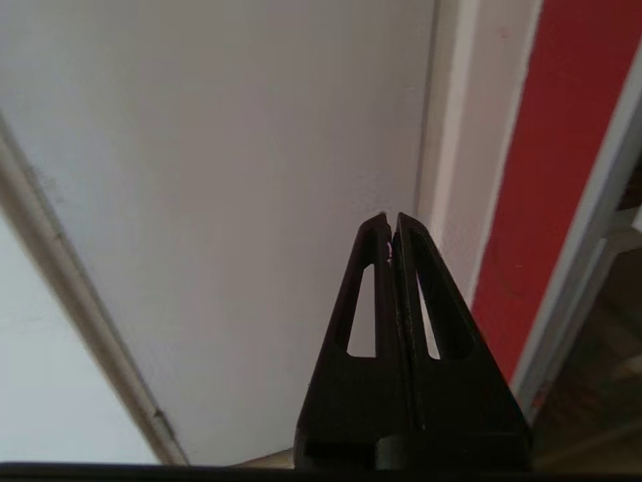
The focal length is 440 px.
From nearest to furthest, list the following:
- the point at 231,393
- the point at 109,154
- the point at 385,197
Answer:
the point at 109,154 → the point at 385,197 → the point at 231,393

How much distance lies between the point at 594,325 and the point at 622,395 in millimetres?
341

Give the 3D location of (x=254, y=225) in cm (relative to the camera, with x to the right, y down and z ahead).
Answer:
(-9.9, -2.2, 65.6)

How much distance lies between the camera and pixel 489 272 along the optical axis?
769mm

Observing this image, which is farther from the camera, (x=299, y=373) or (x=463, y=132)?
(x=299, y=373)

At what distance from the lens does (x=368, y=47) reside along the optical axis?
0.543 m

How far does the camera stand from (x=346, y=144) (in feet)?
2.015

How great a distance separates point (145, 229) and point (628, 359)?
846 mm

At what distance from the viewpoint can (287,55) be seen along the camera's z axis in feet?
1.728

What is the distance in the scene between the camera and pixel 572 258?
0.553 metres

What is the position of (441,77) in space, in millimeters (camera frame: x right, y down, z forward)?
(165, -223, 591)

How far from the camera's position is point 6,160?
1.690ft

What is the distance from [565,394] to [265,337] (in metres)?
0.564

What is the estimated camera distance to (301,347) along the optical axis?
0.844 m

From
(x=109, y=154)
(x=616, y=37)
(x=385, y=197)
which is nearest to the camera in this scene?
(x=616, y=37)

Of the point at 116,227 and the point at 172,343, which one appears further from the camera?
the point at 172,343

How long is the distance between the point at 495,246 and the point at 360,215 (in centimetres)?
25.1

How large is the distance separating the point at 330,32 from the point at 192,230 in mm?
324

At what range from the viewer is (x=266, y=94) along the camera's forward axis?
54.8cm

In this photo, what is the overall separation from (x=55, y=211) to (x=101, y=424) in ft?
1.390

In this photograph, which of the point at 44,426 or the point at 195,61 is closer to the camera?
the point at 195,61

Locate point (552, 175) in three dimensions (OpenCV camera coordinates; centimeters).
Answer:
(31.0, -8.8, 56.6)

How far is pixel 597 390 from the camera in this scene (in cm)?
79.7
